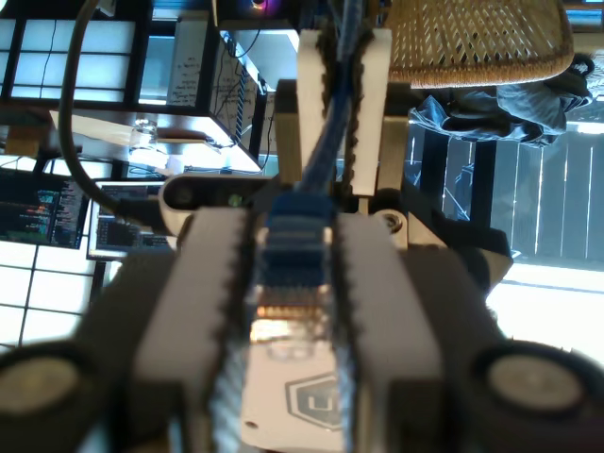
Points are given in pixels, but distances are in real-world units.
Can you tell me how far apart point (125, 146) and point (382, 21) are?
1069 mm

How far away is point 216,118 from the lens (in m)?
1.74

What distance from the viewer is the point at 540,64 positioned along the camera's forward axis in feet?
4.18

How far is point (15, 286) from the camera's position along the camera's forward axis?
248.6cm

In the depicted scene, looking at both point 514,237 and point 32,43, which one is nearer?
point 32,43

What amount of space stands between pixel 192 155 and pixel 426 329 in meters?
2.05

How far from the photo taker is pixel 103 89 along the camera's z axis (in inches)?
98.43

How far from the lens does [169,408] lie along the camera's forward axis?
2.99 inches

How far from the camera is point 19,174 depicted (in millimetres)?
2367

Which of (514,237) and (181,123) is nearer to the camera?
(181,123)

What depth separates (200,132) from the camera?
1839 mm

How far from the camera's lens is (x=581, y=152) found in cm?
312.5

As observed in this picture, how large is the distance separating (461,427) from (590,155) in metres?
3.43

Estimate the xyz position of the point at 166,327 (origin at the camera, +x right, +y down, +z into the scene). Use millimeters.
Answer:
(-20, 15, 87)

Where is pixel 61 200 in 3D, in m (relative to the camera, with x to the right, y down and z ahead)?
(-0.953, -0.119, 2.319)

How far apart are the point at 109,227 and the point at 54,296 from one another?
0.50m
